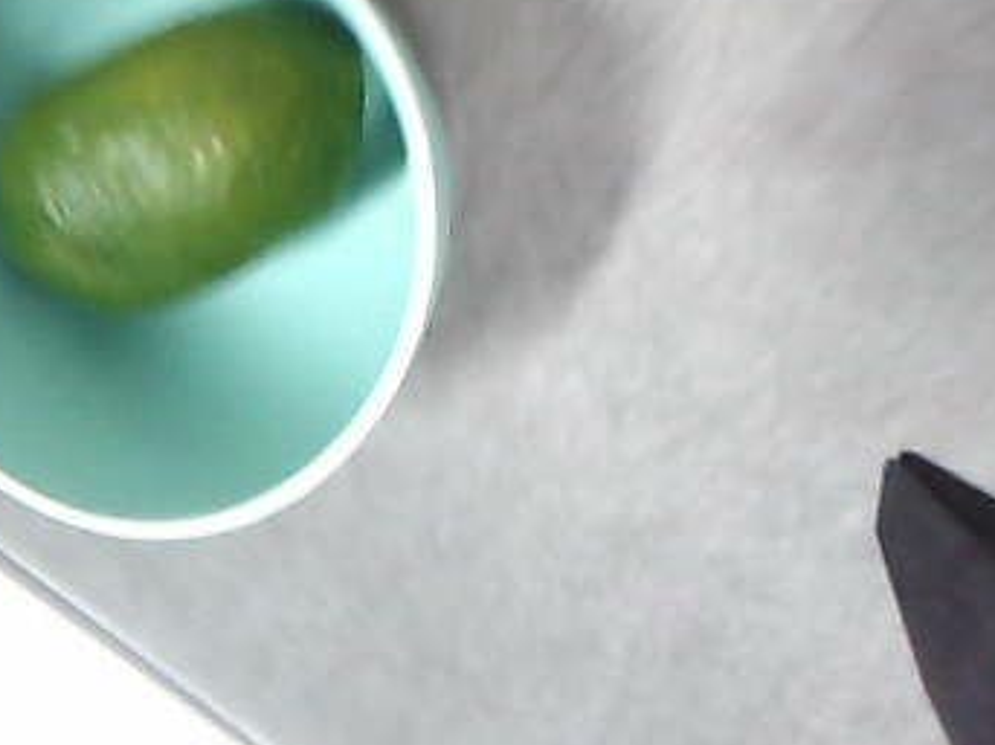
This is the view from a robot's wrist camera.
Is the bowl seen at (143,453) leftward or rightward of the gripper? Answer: Going by the photo, left.
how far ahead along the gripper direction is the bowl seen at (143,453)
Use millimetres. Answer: Approximately 115 millimetres.
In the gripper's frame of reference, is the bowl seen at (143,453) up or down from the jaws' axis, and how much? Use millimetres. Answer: Shift 69 millimetres down.
